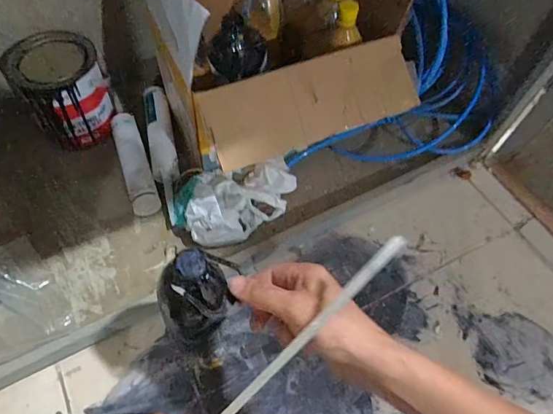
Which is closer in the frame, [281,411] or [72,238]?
[281,411]

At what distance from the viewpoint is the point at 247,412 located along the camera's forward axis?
0.599m

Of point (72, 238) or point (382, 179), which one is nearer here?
point (72, 238)

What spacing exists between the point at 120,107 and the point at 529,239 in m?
0.825

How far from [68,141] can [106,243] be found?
221 mm

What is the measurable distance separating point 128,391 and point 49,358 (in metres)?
0.125

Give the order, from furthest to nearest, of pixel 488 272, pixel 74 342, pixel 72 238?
pixel 488 272
pixel 72 238
pixel 74 342

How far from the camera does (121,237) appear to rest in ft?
2.261

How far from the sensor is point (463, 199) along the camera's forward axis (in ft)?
2.727

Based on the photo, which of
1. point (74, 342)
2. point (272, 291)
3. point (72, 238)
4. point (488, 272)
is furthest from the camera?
point (488, 272)

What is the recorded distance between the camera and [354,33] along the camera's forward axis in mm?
647

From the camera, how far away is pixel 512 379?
67.0 cm

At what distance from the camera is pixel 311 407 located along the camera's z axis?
61.8 centimetres

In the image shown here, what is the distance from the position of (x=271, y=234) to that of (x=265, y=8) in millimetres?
404

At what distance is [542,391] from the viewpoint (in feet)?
2.179

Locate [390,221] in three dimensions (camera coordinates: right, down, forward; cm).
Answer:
(20.8, 2.7, 78.0)

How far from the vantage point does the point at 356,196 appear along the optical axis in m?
0.785

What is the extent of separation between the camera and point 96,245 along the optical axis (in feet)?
2.216

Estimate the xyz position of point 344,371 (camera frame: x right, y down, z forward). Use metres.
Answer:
(0.053, 0.131, 0.336)

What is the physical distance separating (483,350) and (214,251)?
460mm

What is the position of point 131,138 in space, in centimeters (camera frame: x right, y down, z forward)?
(-27.3, -13.0, 74.9)

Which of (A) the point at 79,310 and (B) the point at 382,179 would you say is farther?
(B) the point at 382,179

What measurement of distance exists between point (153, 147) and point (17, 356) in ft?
1.341
